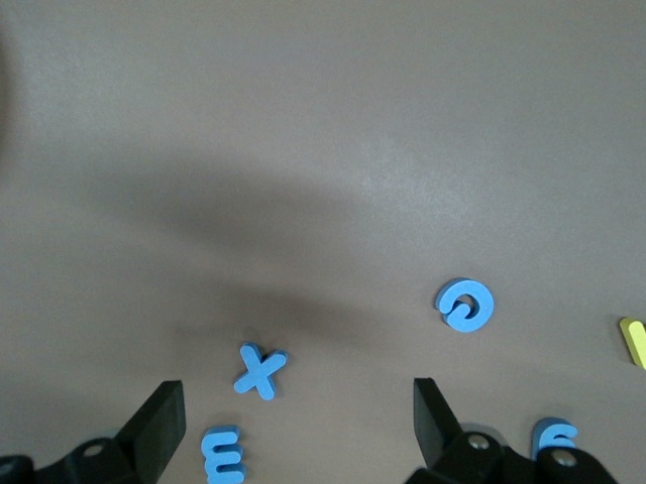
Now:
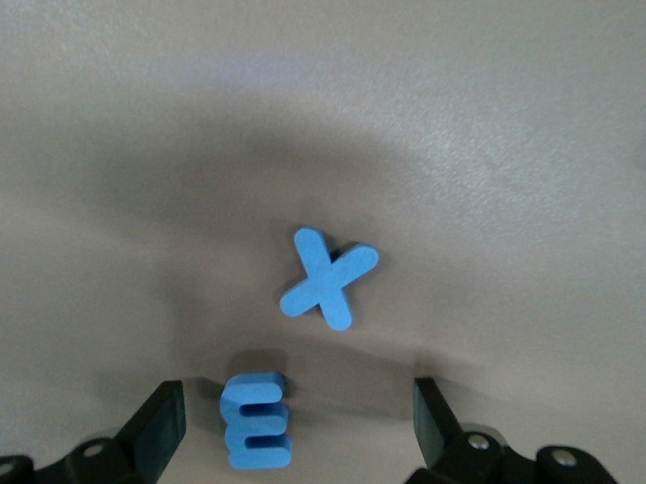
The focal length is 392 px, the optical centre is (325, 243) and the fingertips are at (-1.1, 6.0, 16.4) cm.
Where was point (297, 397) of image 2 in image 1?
[247, 440]
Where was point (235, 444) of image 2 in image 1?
[211, 470]
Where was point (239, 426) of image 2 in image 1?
[213, 459]
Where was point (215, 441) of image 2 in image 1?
[199, 469]
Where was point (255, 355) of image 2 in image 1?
[221, 415]
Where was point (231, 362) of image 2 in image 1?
[208, 419]
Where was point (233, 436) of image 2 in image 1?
[209, 465]
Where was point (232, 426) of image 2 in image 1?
[209, 459]
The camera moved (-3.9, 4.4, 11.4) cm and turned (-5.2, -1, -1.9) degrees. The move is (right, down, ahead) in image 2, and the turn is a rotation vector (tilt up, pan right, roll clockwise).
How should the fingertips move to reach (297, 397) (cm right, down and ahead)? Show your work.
In image 1: (247, 440)
Lens distortion: small
With the camera's turn undone = (247, 440) rotated by (5.2, 1, 1.9) degrees = (251, 394)
Shift in x = 251 - 297 = -46 px
Pixels from centre = 251 - 325 = -74 px
Depth = (focal length × move right - pixels from centre × move ahead) / shift = (392 × (-3.9) - (-74) × 11.4) / (-46) = (-1528.8 - (-843.6)) / (-46) = -685.2 / (-46) = 14.9 cm
Right of the camera = (x - centre x) × depth / focal length = (297 - 325) × 14.9 / 392 = -1.1 cm
Down from the camera = (y - centre y) × depth / focal length = (397 - 243) × 14.9 / 392 = 5.9 cm
From the fingertips = (right, down, depth) - fingertips = (-1.1, 5.9, 14.9) - (-1.1, 6.0, 16.4) = (0.0, -0.1, -1.5) cm
Between the fingers? yes
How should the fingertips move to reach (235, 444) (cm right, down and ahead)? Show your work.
In image 1: (211, 470)
Lens distortion: small, but there's too little parallax to triangulate reliably
Depth by eye ≈ 14.6 cm
Right of the camera = (x - centre x) × depth / focal length = (235 - 325) × 14.6 / 392 = -3.4 cm
Down from the camera = (y - centre y) × depth / focal length = (444 - 243) × 14.6 / 392 = 7.5 cm
From the fingertips = (right, down, depth) - fingertips = (-3.4, 7.5, 14.6) - (-1.1, 6.0, 16.4) = (-2.3, 1.5, -1.8) cm
Between the fingers? maybe
